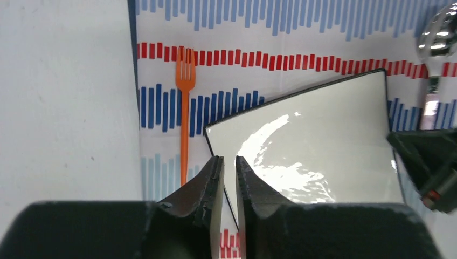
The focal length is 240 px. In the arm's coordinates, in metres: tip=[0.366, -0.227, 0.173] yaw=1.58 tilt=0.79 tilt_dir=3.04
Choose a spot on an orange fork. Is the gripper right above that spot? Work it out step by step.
Orange fork: at (184, 116)
Where the gripper would land: (218, 135)
Gap right in the picture ≈ -0.042 m
Gap up in the picture ≈ 0.024 m
Picture right, in the arm's axes = (cos(yaw), sin(yaw)) = (cos(1.58), sin(1.58)) = (-0.009, 1.000)
Picture up, in the arm's axes = (-sin(yaw), cos(yaw)) = (-1.000, -0.009)
Move = gap right × picture right + gap up × picture up = -0.042 × (-0.009, 1.000) + 0.024 × (-1.000, -0.009) = (-0.024, -0.042) m
New position = tip + move = (0.366, -0.227) + (-0.024, -0.042) = (0.342, -0.269) m
Length of the move = √((-0.024)² + (-0.042)²) = 0.048 m
Lined up (within 0.02 m)? 0.048 ≥ 0.02, so no
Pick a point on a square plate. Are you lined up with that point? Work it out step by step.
Square plate: at (312, 140)
Where the gripper would land: (218, 135)
Gap right in the picture ≈ 0.127 m
Gap up in the picture ≈ -0.008 m
Picture right, in the arm's axes = (cos(yaw), sin(yaw)) = (cos(1.58), sin(1.58)) = (-0.009, 1.000)
Picture up, in the arm's axes = (-sin(yaw), cos(yaw)) = (-1.000, -0.009)
Move = gap right × picture right + gap up × picture up = 0.127 × (-0.009, 1.000) + (-0.008) × (-1.000, -0.009) = (0.007, 0.127) m
New position = tip + move = (0.366, -0.227) + (0.007, 0.127) = (0.373, -0.100) m
Length of the move = √(0.007² + 0.127²) = 0.127 m
Lined up (within 0.02 m)? 0.127 ≥ 0.02, so no
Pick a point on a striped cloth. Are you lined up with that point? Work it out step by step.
Striped cloth: at (324, 54)
Where the gripper would land: (218, 135)
Gap right in the picture ≈ 0.137 m
Gap up in the picture ≈ 0.104 m
Picture right, in the arm's axes = (cos(yaw), sin(yaw)) = (cos(1.58), sin(1.58)) = (-0.009, 1.000)
Picture up, in the arm's axes = (-sin(yaw), cos(yaw)) = (-1.000, -0.009)
Move = gap right × picture right + gap up × picture up = 0.137 × (-0.009, 1.000) + 0.104 × (-1.000, -0.009) = (-0.105, 0.136) m
New position = tip + move = (0.366, -0.227) + (-0.105, 0.136) = (0.261, -0.091) m
Length of the move = √((-0.105)² + 0.136²) = 0.172 m
Lined up (within 0.02 m)? 0.172 ≥ 0.02, so no
